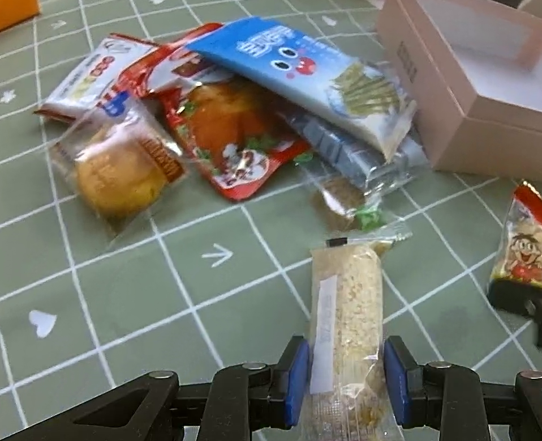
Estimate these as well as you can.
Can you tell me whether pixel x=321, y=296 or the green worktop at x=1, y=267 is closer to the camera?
Pixel x=321, y=296.
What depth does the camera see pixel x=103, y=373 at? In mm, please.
174 millimetres.
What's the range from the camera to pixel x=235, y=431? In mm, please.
71 millimetres.
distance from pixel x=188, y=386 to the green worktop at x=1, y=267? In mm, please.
163 millimetres.
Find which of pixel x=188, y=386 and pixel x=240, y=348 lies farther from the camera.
Pixel x=240, y=348.
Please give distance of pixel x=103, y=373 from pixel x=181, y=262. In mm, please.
68 millimetres.
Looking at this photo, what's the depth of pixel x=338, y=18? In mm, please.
387 millimetres.
